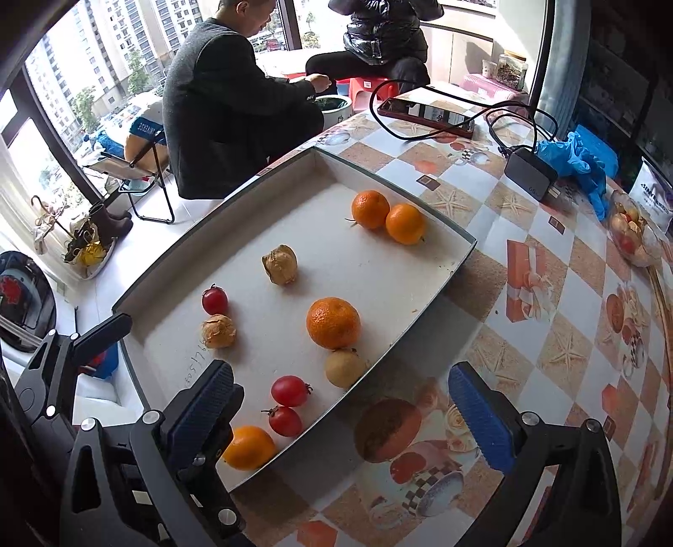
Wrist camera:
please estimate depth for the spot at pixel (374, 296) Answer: Maybe 20.9 cm.
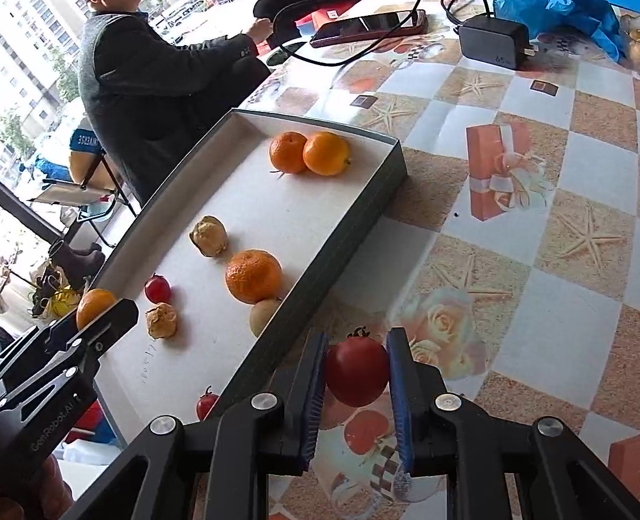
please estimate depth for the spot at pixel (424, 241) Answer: Maybe 20.3 cm.
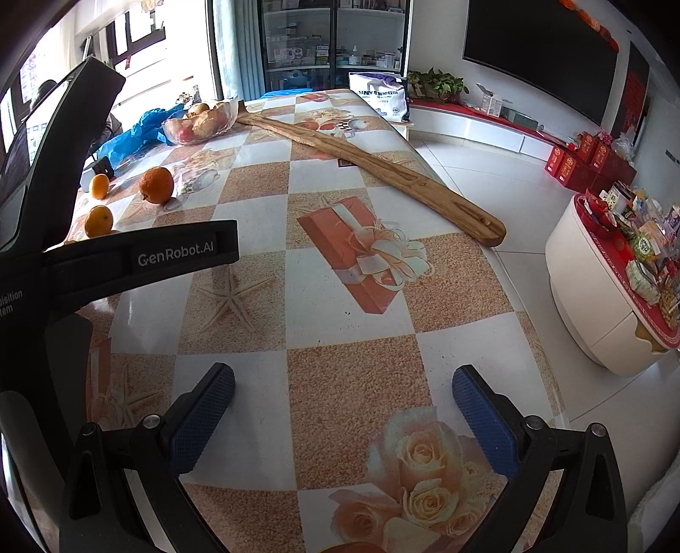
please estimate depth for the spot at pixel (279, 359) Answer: Maybe 11.7 cm.
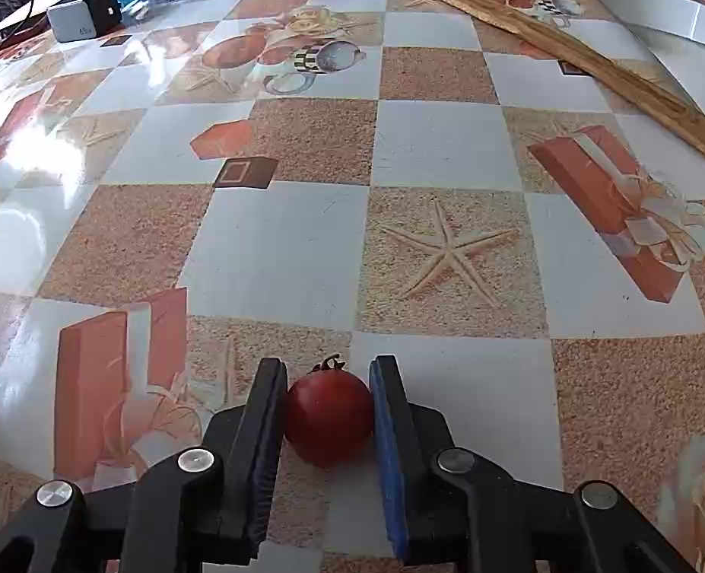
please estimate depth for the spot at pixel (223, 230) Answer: Maybe 16.9 cm.
